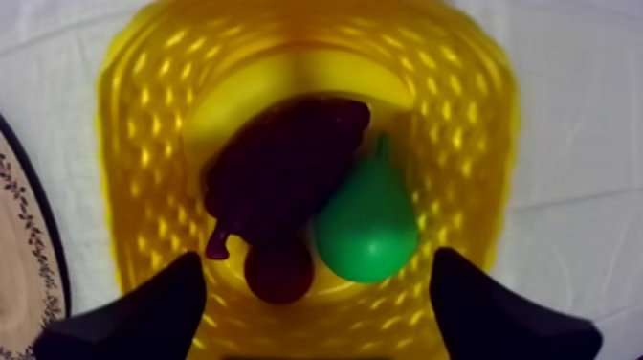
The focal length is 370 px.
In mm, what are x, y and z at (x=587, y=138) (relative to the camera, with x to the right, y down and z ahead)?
(220, -37, 264)

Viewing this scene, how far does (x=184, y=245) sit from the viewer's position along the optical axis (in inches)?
7.94

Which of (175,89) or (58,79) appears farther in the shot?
(58,79)

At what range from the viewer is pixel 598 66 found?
0.25 m

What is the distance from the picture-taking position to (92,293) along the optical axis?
0.26m

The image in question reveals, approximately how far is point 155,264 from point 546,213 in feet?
0.96

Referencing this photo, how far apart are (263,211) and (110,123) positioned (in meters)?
0.10

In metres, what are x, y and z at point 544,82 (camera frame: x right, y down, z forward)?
(0.165, -0.077, 0.248)

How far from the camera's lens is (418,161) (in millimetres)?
230

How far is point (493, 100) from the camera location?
16.2cm

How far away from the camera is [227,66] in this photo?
0.614 ft

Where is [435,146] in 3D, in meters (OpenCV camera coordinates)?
(0.062, -0.021, 0.216)

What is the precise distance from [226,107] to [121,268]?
0.10 meters

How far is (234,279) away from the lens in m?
0.25

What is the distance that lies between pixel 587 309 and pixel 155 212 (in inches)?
16.36

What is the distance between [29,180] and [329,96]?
0.775ft

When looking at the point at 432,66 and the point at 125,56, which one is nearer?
the point at 125,56

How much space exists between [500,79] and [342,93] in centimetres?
9.2

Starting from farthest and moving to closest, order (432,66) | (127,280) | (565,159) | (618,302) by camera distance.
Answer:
(618,302), (565,159), (432,66), (127,280)

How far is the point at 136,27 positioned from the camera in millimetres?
122

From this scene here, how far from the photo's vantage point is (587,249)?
29.6 centimetres

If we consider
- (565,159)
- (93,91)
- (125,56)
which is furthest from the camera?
(565,159)
